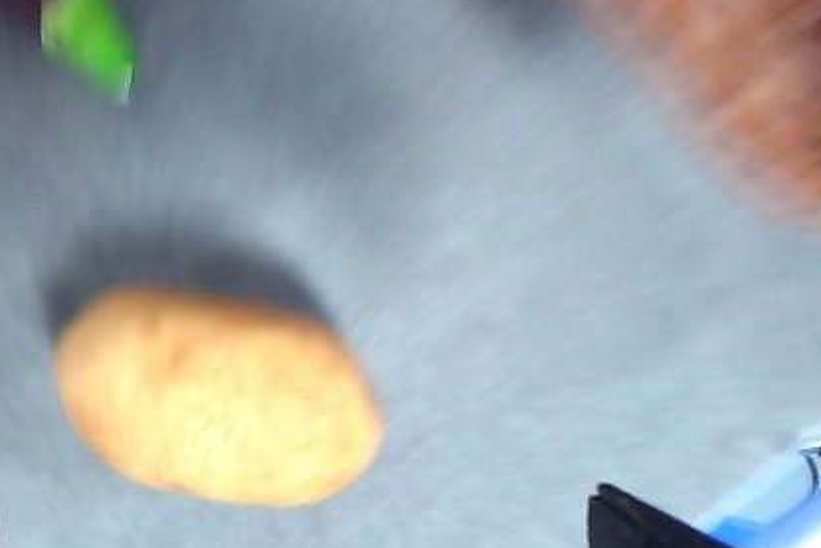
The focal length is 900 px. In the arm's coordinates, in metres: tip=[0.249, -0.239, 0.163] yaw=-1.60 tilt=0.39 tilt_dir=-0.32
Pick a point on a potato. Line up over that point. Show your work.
Potato: pixel (216, 398)
Where the gripper would land: (249, 446)
Error right in the image ~ -0.008 m
Error up in the image ~ 0.013 m
Image right, in the arm's axes = (cos(yaw), sin(yaw)) = (cos(-1.60), sin(-1.60)) = (-0.029, -1.000)
Image up, in the arm's axes = (-sin(yaw), cos(yaw)) = (1.000, -0.029)
Move = error right * image right + error up * image up = -0.008 * (-0.029, -1.000) + 0.013 * (1.000, -0.029) = (0.013, 0.008) m
Target = tip + move = (0.249, -0.239) + (0.013, 0.008) = (0.262, -0.231) m
Length of the move = sqrt(0.013**2 + 0.008**2) = 0.015 m
Lined up to begin with (within 0.02 m)? 0.015 < 0.02, so yes
